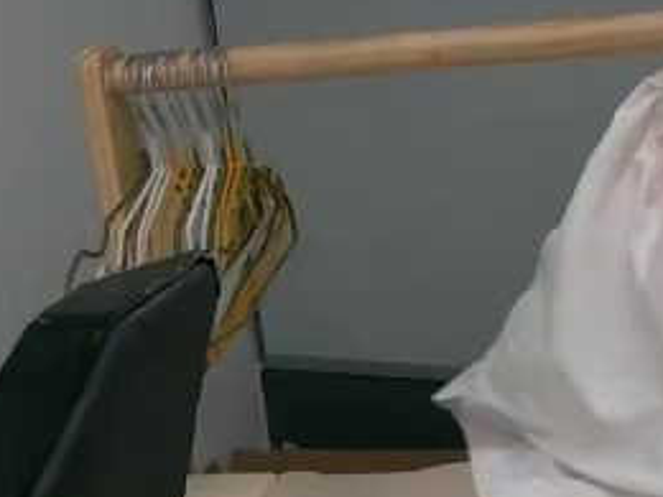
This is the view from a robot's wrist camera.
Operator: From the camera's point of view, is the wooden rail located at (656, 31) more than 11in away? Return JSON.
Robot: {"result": true}
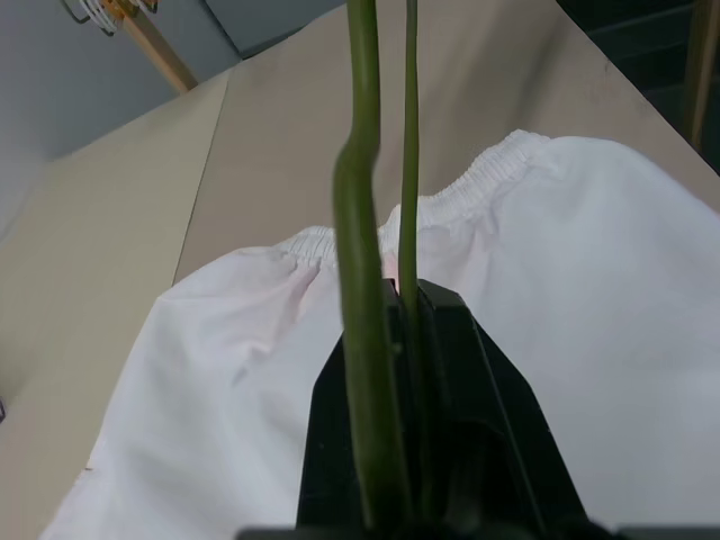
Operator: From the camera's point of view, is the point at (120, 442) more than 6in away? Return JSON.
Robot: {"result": true}
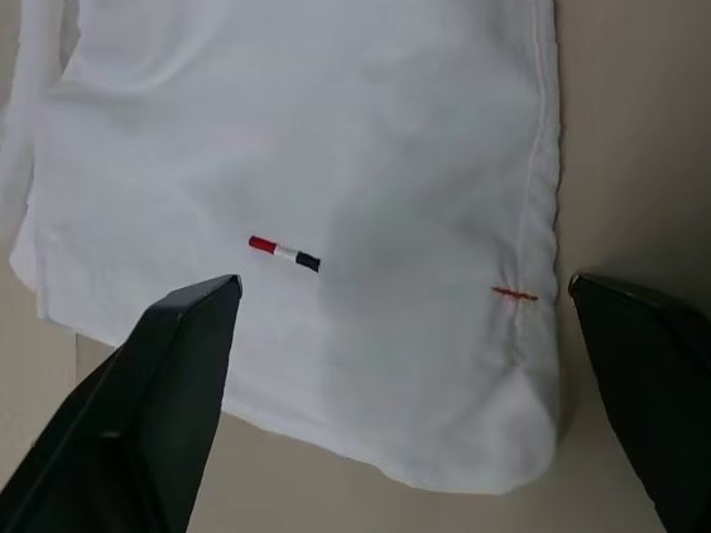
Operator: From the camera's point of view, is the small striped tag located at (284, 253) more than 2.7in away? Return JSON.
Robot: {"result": true}
